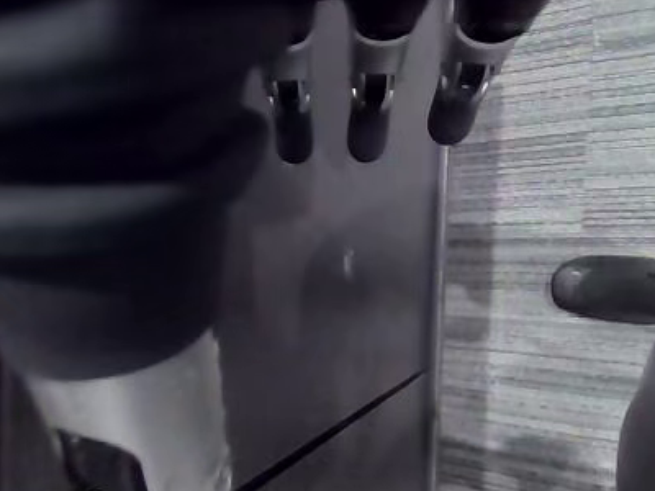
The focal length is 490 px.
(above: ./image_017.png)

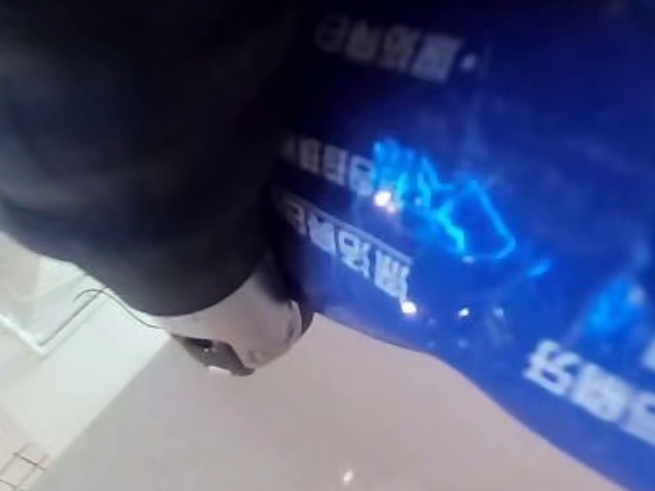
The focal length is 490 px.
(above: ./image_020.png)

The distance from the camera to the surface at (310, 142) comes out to eight centimetres.
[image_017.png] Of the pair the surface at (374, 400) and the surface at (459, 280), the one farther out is the surface at (459, 280).
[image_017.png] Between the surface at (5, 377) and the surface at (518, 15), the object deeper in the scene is the surface at (518, 15).
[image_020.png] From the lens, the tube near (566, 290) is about six centimetres away.
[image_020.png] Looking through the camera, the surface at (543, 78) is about six centimetres away.
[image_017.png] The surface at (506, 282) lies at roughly sixty centimetres from the camera.
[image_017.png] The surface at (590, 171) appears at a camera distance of fifty-seven centimetres.
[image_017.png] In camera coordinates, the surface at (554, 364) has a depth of fifty-seven centimetres.
